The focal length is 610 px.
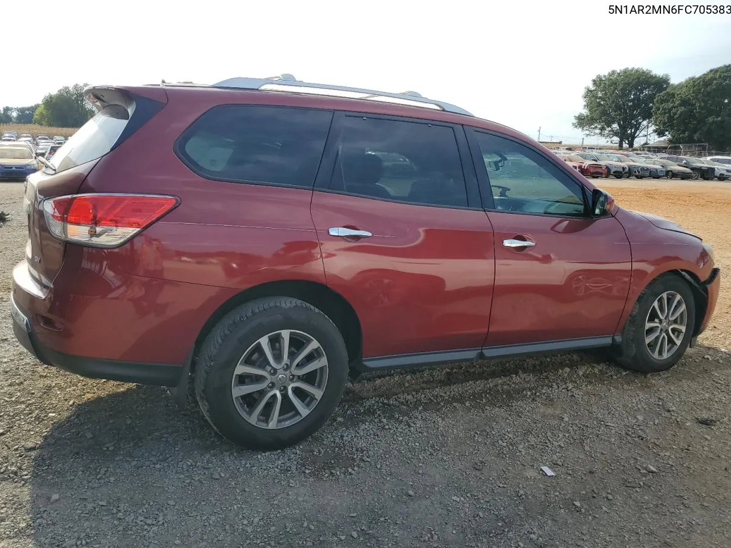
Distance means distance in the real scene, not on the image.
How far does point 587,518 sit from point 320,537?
125cm

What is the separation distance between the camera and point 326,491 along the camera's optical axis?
2984 mm

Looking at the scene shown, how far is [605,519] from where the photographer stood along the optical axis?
9.37ft

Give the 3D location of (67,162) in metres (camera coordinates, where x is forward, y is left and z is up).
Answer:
(3.20, 1.56, 0.58)

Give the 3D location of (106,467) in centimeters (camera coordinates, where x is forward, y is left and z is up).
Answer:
(306, 130, -97)

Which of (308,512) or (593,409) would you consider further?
(593,409)

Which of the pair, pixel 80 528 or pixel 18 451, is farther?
pixel 18 451

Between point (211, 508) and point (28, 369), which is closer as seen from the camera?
point (211, 508)

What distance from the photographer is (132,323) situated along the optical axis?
9.56 feet

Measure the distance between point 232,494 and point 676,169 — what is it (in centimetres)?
4164

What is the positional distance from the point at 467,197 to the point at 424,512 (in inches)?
73.3

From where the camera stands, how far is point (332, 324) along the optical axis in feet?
10.9

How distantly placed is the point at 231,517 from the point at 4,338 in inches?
120

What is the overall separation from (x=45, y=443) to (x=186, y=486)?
2.90 ft

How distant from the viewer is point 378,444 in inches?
136

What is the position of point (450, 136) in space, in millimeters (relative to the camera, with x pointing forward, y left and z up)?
(3815, -528, 858)

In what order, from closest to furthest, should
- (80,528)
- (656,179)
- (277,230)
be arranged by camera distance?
(80,528) → (277,230) → (656,179)

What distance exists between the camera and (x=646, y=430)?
3.76 metres

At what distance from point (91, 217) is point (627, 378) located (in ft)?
12.5

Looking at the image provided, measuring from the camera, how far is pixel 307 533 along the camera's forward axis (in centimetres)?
266

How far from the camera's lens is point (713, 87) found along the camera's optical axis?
76.4 metres

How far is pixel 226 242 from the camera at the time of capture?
3.00 m

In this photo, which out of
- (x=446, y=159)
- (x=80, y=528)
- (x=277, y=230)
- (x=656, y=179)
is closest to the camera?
(x=80, y=528)
